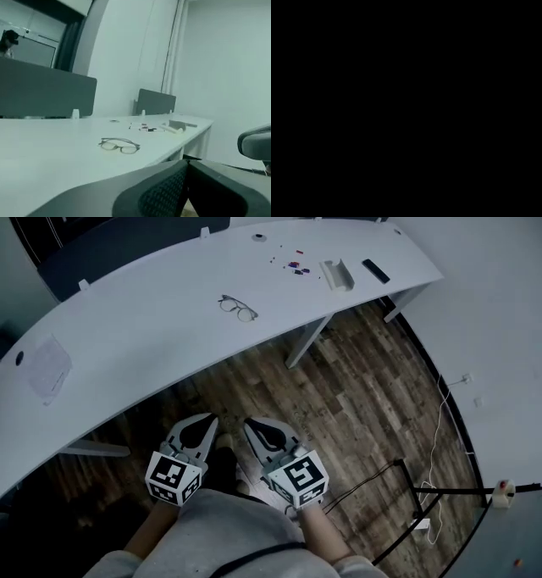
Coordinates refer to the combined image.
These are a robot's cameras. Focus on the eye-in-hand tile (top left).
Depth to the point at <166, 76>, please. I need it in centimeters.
180.8
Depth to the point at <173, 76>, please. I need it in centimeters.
183.8
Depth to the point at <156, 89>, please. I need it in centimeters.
171.7
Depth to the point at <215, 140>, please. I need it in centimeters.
158.7
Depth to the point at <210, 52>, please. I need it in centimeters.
162.0
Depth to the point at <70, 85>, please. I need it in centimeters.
77.6
